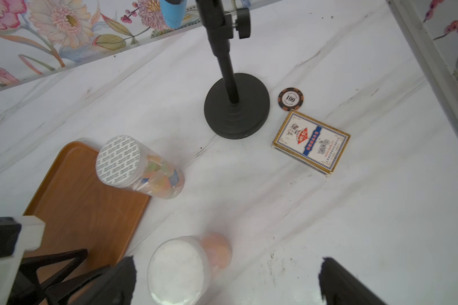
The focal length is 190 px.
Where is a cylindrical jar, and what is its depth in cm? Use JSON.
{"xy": [118, 160], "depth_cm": 20.3}
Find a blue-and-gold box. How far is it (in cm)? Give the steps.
Position in the image: (310, 141)
Opposite edges: (282, 125), (340, 156)
Size in pixels = √((340 − 282)² + (156 − 125)²) = 66 px
True size ≈ 8.8 cm
Depth = focal length × true size / size in pixels = 190 × 8.8 / 66 = 25.3 cm
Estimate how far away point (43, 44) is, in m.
0.425
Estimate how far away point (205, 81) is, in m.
0.355
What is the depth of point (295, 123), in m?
0.280
